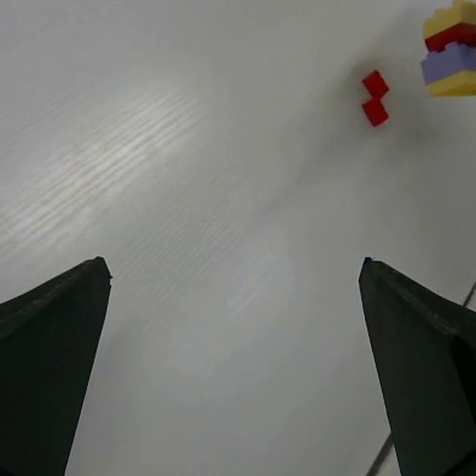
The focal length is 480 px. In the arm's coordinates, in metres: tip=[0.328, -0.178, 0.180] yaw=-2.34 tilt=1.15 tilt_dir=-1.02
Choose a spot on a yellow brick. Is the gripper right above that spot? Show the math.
Yellow brick: at (464, 12)
Where the gripper would land: (108, 295)
Gap right in the image ≈ 0.239 m
Gap up in the image ≈ 0.217 m
Image right, in the arm's axes = (cos(yaw), sin(yaw)) = (cos(-2.34), sin(-2.34)) = (-0.696, -0.718)
Image up, in the arm's axes = (-sin(yaw), cos(yaw)) = (0.718, -0.696)
Move = gap right × image right + gap up × image up = 0.239 × (-0.696, -0.718) + 0.217 × (0.718, -0.696) = (-0.011, -0.323) m
New position = tip + move = (0.328, -0.178) + (-0.011, -0.323) = (0.317, -0.501) m
Length of the move = √((-0.011)² + (-0.323)²) = 0.323 m
Lined up (within 0.02 m)? 0.323 ≥ 0.02, so no
